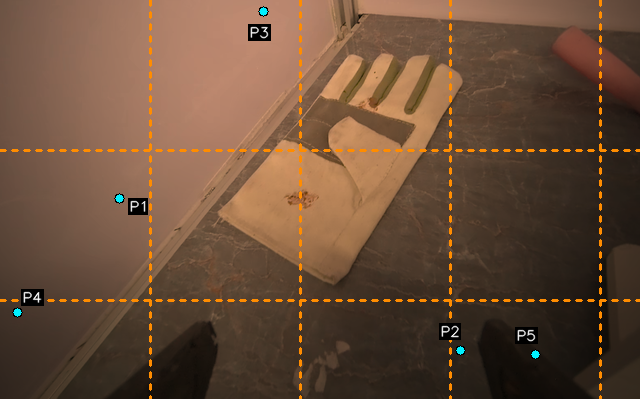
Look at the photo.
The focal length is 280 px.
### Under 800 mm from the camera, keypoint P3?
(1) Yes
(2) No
1

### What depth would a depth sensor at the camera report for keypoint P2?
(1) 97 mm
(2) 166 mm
2

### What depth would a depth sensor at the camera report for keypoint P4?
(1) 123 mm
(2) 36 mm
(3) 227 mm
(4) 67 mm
3

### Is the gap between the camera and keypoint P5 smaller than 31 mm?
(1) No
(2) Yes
1

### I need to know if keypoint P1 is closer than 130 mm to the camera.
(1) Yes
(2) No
2

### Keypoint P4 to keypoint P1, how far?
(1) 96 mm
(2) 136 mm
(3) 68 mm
1

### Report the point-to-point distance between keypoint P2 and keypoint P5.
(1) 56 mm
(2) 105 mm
2

